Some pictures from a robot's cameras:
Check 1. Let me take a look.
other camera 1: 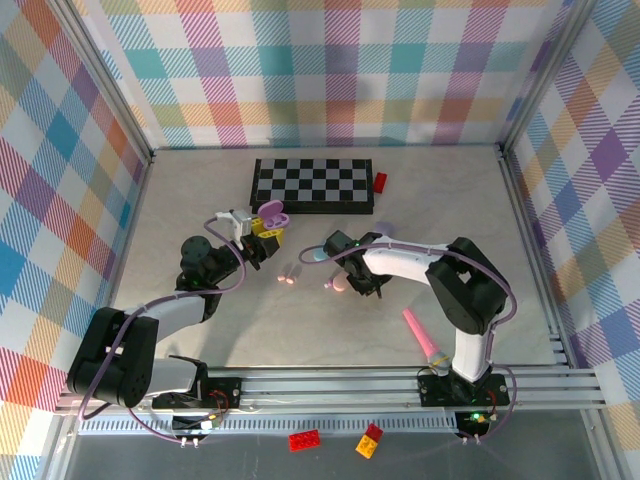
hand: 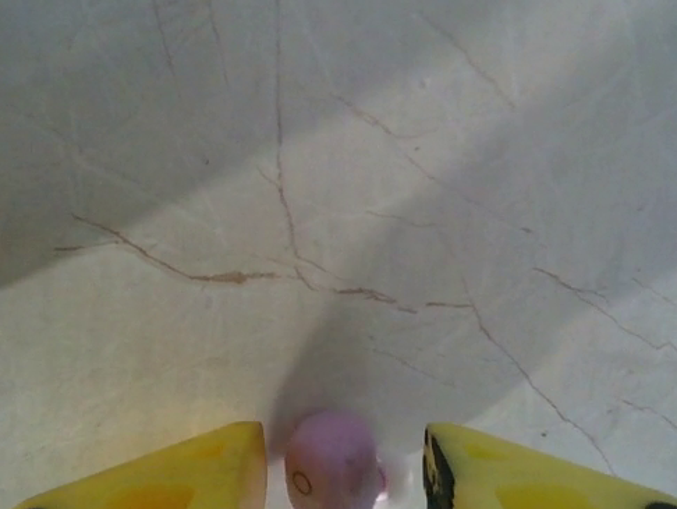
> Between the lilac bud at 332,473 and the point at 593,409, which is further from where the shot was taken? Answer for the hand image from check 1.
point at 593,409
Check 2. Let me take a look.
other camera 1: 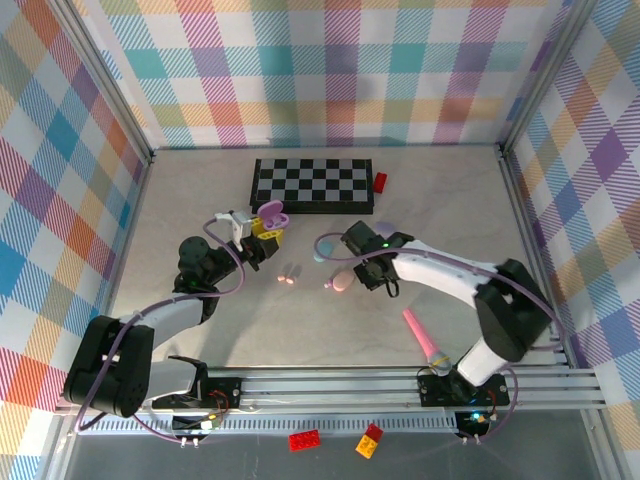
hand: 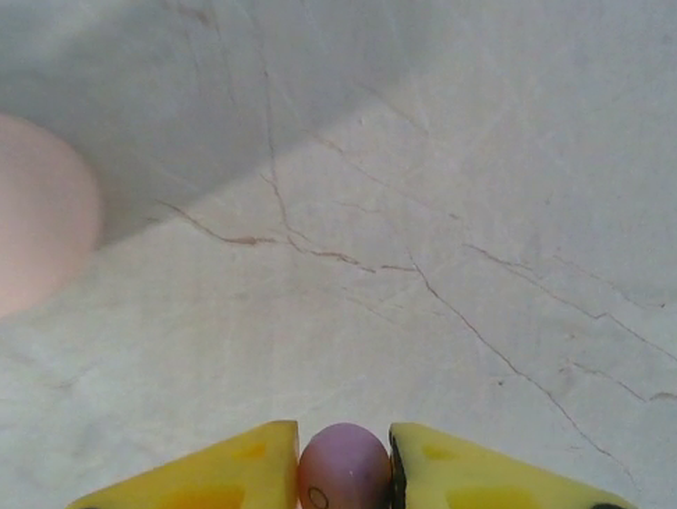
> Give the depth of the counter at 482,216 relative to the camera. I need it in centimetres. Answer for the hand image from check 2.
15.0
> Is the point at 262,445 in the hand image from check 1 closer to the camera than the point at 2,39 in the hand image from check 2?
yes
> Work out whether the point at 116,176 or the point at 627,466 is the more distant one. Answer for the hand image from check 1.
point at 627,466
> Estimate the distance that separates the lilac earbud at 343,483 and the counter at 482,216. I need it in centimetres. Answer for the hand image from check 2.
9.1
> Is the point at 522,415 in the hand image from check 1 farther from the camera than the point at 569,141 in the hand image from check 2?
no
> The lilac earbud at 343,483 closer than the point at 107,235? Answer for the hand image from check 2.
yes
